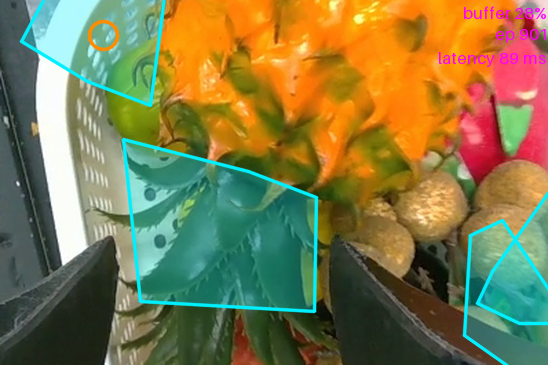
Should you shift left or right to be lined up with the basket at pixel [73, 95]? left
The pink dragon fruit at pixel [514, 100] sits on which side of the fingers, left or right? right
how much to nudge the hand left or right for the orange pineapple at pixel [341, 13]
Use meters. 0.026 right
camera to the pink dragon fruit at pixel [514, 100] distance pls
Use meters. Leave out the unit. 0.201
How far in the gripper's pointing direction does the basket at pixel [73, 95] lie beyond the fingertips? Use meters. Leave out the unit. 0.062
